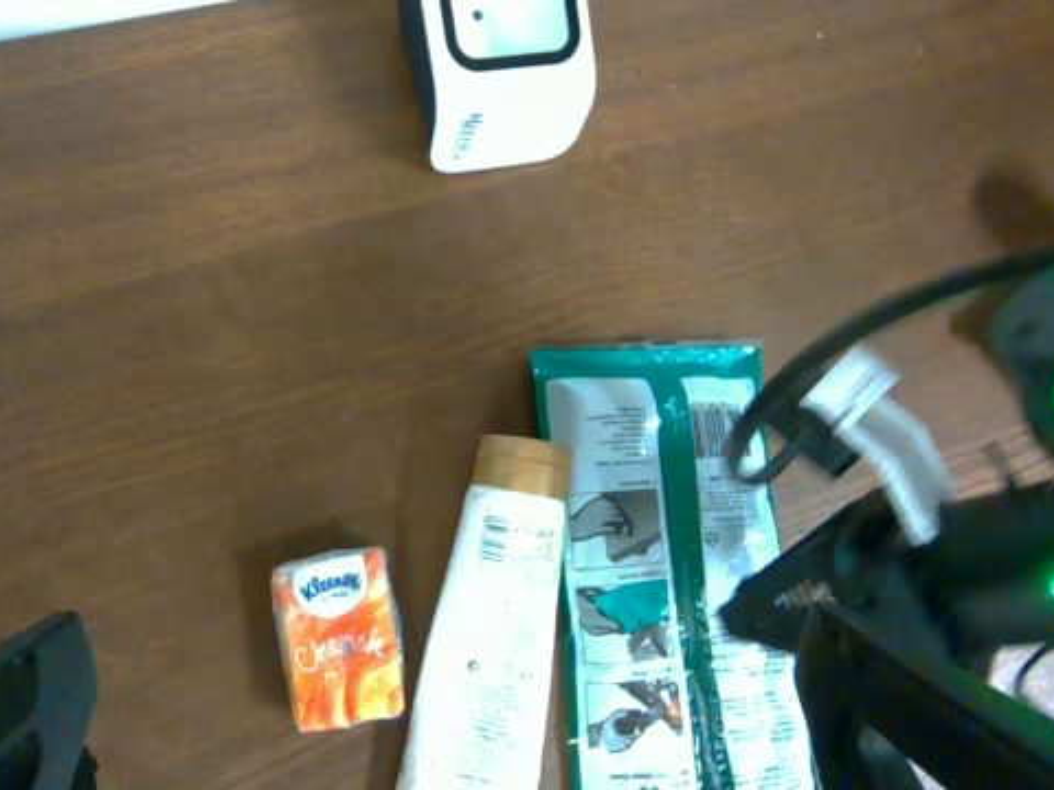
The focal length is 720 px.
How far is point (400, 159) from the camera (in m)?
0.413
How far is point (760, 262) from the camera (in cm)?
44.7
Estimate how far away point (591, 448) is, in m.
0.380
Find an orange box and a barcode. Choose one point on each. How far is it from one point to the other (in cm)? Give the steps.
Orange box: at (332, 600), depth ≈ 33.4 cm
Barcode: at (714, 415), depth ≈ 39.9 cm
Difference across the image ≈ 22.0 cm
Depth difference = 39.9 − 33.4 = 6.5 cm
Distance = √(difference across the image² + depth difference²) = √(22.0² + 6.5²) = 22.9 cm
